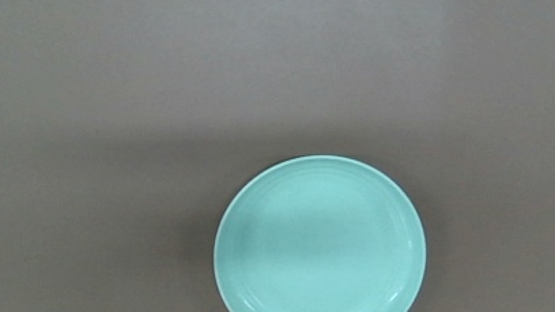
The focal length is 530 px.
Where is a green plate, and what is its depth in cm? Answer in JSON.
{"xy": [323, 250], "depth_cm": 51.0}
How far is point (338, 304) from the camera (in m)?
0.518
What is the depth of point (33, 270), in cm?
50.4
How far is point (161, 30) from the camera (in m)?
0.473
